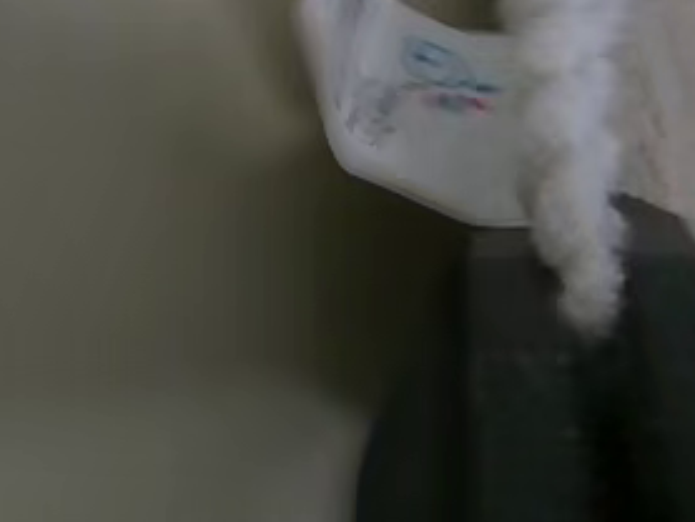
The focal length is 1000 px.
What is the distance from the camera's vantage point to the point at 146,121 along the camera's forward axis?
0.079m

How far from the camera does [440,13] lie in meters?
0.097

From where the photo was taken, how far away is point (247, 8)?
8.5 cm

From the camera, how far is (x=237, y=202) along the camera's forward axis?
8.3cm

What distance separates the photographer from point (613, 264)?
0.072m

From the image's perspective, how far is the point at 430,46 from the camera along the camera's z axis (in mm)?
93

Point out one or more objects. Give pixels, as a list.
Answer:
- little white label [400,74]

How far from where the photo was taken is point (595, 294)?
0.071 metres

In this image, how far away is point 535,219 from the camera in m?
0.080
